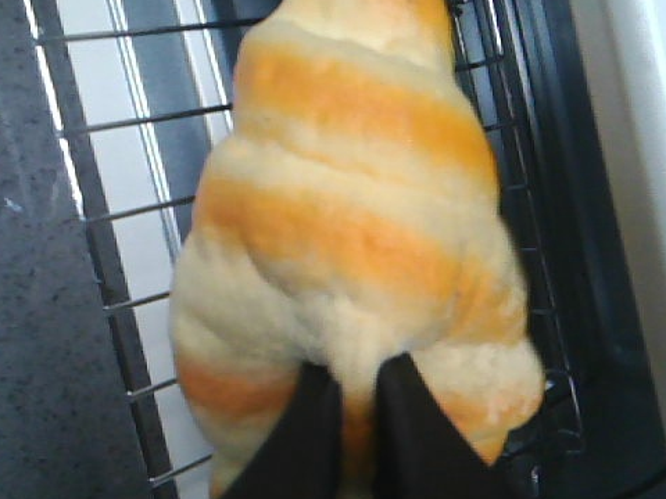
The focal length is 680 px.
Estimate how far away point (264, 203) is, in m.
0.11
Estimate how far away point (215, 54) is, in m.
0.24
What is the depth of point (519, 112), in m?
0.32
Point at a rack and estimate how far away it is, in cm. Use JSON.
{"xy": [124, 172], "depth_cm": 21.9}
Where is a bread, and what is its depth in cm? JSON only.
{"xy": [351, 198], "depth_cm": 11.3}
